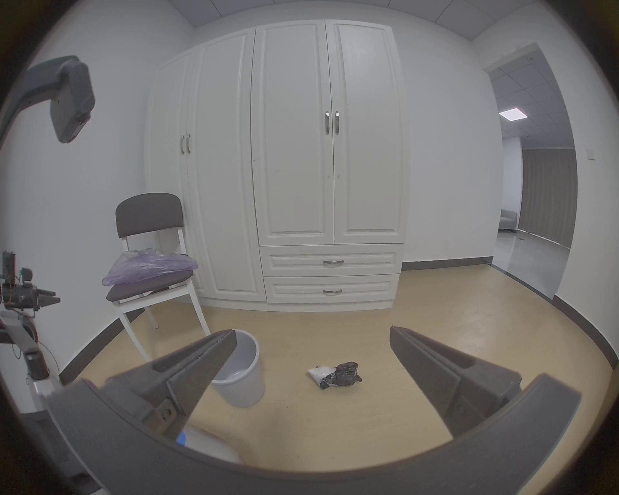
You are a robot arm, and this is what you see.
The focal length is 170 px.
As the crow flies, the surface at column 449, row 238 to the surface at column 245, row 317 is 192 cm.
The surface at column 245, row 317 lies at roughly 96 cm from the camera.
Seen from the camera, of the surface at column 260, row 286 and the surface at column 417, row 230 the further one is the surface at column 417, row 230.
The extra depth of the surface at column 449, row 238 over the surface at column 229, row 239 is 50 cm.
In this image, the depth of the surface at column 191, row 197 is roughly 80 cm.
